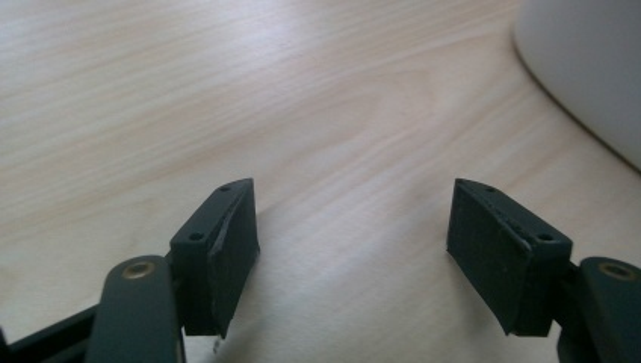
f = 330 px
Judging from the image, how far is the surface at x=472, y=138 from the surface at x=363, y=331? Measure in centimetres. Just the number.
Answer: 8.9
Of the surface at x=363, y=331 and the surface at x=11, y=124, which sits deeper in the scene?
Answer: surface at x=11, y=124
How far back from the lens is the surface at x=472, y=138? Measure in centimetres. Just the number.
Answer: 13.6
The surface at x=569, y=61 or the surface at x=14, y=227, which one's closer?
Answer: surface at x=14, y=227
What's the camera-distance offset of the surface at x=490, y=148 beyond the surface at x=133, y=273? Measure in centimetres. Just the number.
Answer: 7.3
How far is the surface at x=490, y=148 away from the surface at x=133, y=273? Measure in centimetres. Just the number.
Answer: 13.1
